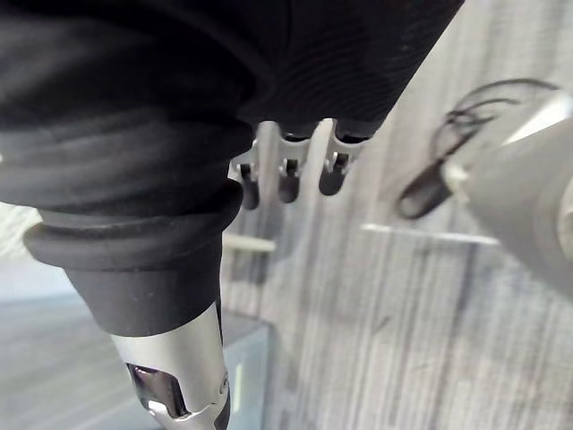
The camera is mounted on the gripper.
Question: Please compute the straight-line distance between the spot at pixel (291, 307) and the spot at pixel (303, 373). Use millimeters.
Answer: Approx. 166 mm.

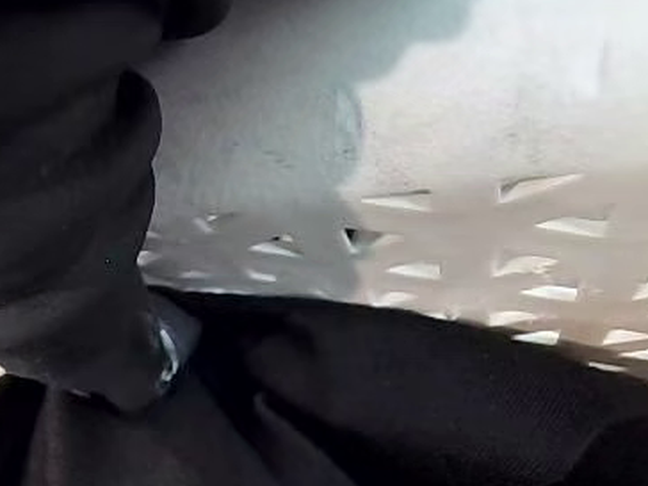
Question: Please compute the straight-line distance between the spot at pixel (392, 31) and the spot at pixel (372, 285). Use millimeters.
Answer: Approx. 46 mm.

